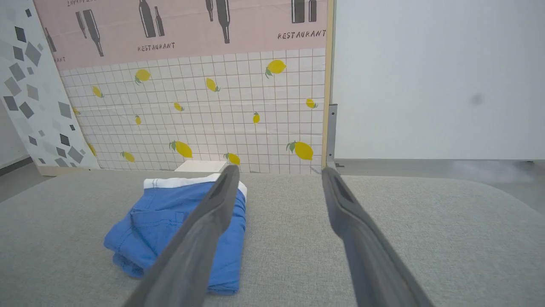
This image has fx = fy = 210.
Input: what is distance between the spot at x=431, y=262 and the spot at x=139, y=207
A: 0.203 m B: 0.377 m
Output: B
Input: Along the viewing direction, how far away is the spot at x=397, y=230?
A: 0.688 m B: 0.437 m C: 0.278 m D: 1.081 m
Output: C
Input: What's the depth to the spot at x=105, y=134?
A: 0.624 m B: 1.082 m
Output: B
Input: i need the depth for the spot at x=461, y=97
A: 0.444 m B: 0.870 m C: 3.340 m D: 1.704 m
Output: B
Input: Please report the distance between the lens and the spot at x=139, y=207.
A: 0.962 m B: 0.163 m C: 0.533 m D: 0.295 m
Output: D
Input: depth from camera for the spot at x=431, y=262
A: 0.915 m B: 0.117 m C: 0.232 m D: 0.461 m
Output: C
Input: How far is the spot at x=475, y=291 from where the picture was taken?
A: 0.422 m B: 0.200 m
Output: B
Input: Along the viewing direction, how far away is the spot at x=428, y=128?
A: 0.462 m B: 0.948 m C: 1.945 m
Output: B
